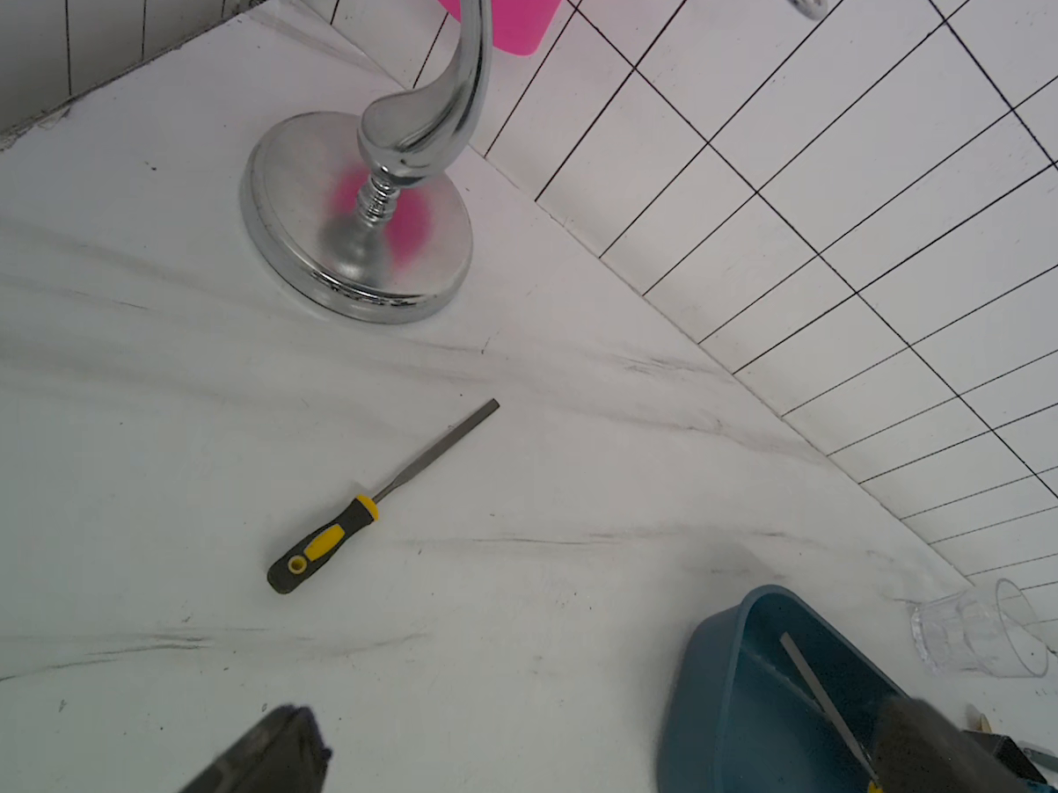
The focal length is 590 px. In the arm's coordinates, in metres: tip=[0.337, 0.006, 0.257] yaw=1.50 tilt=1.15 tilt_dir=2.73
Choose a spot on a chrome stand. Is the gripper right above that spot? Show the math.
Chrome stand: pixel (360, 235)
Where the gripper would land: (245, 766)
Offset right in the image ≈ -0.013 m (as if seen from straight overhead; perspective puts the point's pixel right of the landing spot)
Offset up in the image ≈ 0.273 m
Image right, in the arm's axes = (cos(yaw), sin(yaw)) = (cos(1.50), sin(1.50)) = (0.071, 0.997)
Image up, in the arm's axes = (-sin(yaw), cos(yaw)) = (-0.997, 0.071)
Move = offset right × image right + offset up × image up = -0.013 × (0.071, 0.997) + 0.273 × (-0.997, 0.071) = (-0.273, 0.006) m
New position = tip + move = (0.337, 0.006) + (-0.273, 0.006) = (0.064, 0.012) m
Length of the move = √((-0.273)² + 0.006²) = 0.273 m
Lined up (within 0.02 m)? 0.273 ≥ 0.02, so no
